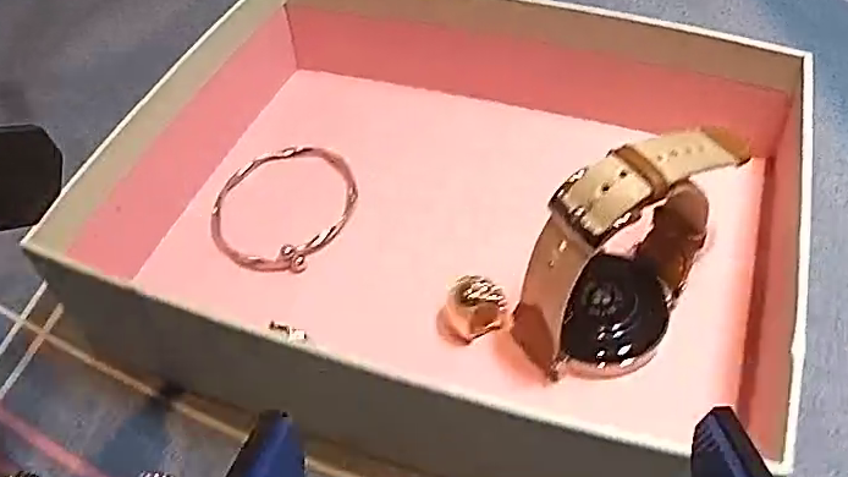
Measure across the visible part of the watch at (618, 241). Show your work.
True span ~ 7.3 cm
Endpoints: (552, 379), (672, 132)
Span in the image = sqrt((672 - 552)**2 + (379 - 132)**2) = 275 px
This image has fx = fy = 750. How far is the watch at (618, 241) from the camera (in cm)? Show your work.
Distance from the camera = focal length * true span / span in the image = 750 * 7.3 / 275 = 19.9 cm
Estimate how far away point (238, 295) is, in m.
0.226
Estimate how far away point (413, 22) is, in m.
0.267
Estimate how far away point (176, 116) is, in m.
0.232
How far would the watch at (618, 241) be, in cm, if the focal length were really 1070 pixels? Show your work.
Distance from the camera = focal length * true span / span in the image = 1070 * 7.3 / 275 = 28.4 cm
